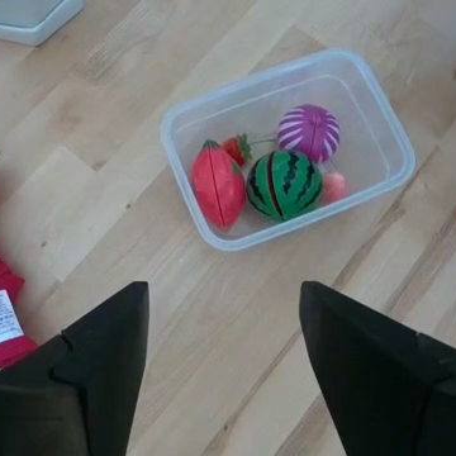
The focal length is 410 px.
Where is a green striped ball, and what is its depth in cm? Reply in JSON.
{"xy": [283, 185], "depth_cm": 32.5}
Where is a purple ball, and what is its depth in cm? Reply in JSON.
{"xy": [308, 131], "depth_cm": 35.2}
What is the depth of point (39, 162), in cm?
39.3
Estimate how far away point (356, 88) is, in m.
0.332
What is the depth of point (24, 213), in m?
0.383
